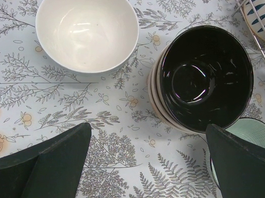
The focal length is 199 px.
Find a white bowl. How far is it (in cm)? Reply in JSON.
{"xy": [87, 27], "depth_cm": 27.4}
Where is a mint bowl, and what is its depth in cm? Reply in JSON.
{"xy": [260, 135], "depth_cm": 28.1}
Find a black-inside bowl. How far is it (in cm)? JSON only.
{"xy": [205, 78], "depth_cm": 25.2}
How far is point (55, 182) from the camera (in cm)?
9.6
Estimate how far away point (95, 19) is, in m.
0.27
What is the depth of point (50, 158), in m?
0.09
